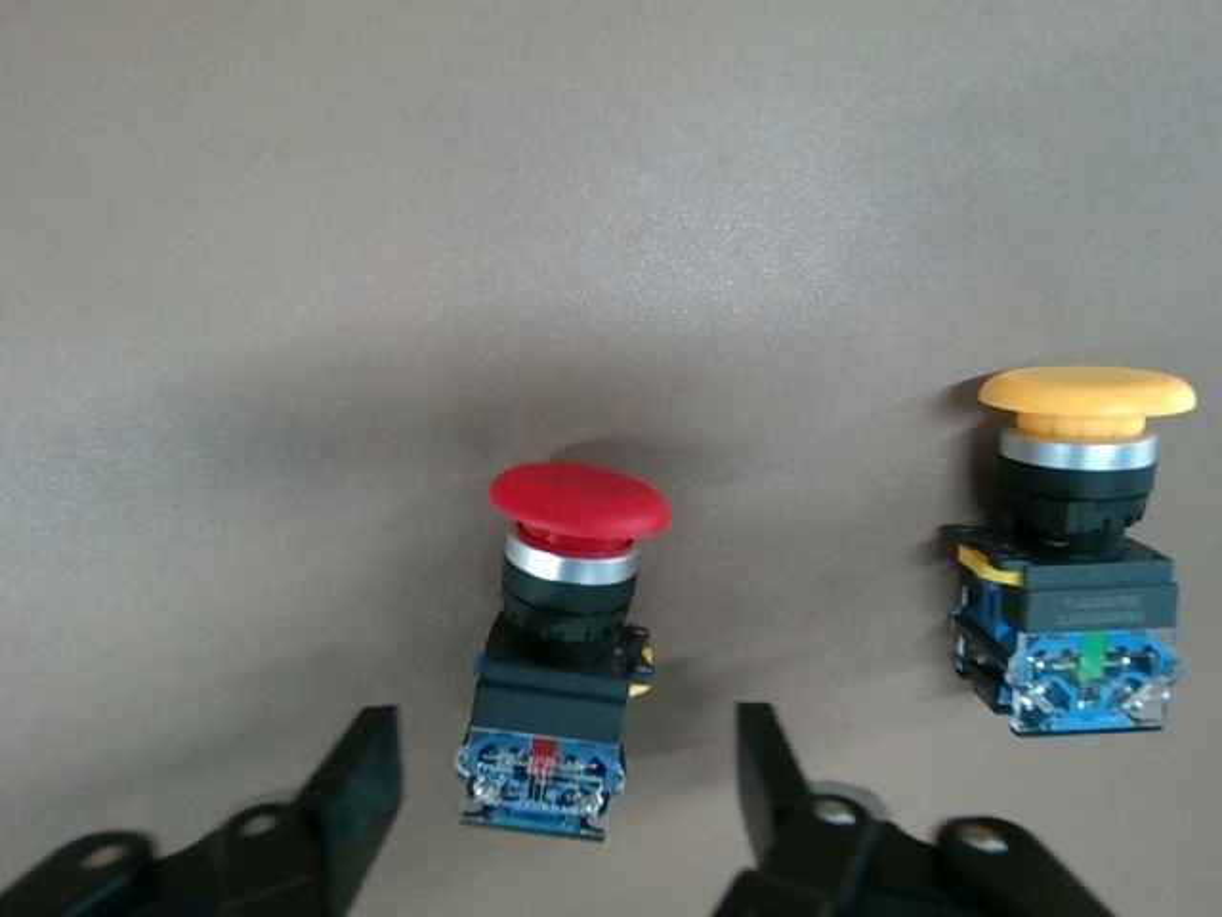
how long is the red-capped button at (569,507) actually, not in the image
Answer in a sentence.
It comes to about 0.035 m.

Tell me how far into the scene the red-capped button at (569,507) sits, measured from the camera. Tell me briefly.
0.148 m.

